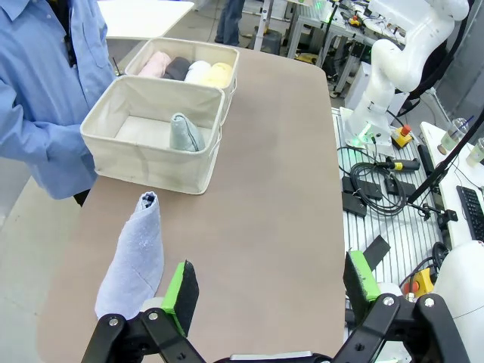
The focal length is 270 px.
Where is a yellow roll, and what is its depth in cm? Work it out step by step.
Position in the image: (217, 77)
Opposite edges: (206, 72), (231, 77)
Apparent size = sqrt((231 - 206)^2 + (77 - 72)^2) = 25 px
Real size: about 7.1 cm
Distance from the camera = focal length * real size / apparent size = 270 * 7.1 / 25 = 76.7 cm
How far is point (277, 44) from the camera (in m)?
2.28
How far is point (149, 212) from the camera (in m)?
0.38
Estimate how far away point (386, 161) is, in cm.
96.1
